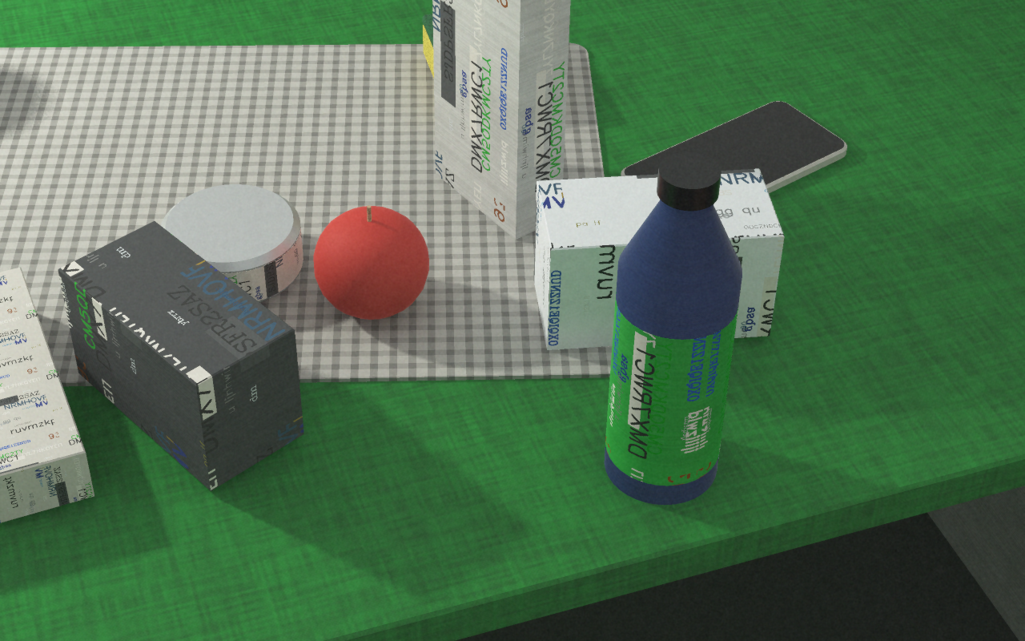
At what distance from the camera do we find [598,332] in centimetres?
103.2

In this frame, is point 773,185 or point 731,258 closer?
point 731,258

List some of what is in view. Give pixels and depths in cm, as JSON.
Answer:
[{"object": "box", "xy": [183, 352], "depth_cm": 91.5}]

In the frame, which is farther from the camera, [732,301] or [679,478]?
[679,478]

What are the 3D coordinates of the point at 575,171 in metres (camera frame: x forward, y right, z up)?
(1.172, 0.042, 0.099)

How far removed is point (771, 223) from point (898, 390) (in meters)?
0.123

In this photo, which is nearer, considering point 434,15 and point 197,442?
point 197,442

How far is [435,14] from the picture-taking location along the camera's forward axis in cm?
108.5

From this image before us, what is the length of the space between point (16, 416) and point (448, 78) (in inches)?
13.49

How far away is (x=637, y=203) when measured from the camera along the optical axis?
1.021m

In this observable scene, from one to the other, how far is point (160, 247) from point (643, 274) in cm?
28.5

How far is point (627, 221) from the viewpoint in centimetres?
100.7

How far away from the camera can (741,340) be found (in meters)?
1.051

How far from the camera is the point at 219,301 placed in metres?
0.946

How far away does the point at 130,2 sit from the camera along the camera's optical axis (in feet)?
4.363

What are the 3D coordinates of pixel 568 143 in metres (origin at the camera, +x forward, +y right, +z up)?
(1.197, 0.038, 0.120)

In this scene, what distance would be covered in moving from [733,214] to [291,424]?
278 mm

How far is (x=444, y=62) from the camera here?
1.099 m
